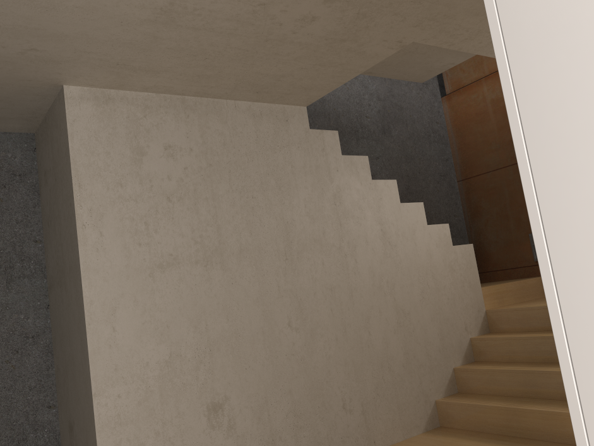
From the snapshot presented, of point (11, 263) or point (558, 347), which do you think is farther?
point (11, 263)

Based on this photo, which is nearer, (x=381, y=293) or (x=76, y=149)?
(x=76, y=149)

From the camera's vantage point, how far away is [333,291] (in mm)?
3688

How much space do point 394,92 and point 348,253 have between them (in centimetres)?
243

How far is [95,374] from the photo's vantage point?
9.00ft

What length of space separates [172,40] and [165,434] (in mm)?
1967

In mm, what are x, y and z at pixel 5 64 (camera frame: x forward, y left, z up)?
(2602, 1373, 745)

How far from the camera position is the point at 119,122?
3058 mm

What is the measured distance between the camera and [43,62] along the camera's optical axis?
264 centimetres

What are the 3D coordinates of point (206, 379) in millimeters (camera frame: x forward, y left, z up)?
(3070, 498, -859)

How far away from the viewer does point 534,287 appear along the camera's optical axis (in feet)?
16.3

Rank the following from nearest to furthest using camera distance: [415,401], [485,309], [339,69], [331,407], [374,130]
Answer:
[339,69], [331,407], [415,401], [485,309], [374,130]

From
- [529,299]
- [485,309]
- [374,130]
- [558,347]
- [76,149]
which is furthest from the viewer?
[374,130]

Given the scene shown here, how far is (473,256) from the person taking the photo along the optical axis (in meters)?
4.57

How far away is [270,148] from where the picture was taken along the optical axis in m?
3.61

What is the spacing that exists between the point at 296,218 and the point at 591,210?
9.26 ft

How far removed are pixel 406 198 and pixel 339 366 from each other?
90.4 inches

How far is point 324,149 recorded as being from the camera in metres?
3.88

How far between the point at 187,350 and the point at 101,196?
94 centimetres

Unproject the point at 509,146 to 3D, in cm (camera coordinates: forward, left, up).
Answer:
(540, -204, 74)

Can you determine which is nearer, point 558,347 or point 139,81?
point 558,347

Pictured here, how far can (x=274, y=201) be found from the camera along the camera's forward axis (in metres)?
3.56

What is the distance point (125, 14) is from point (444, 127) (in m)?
4.29
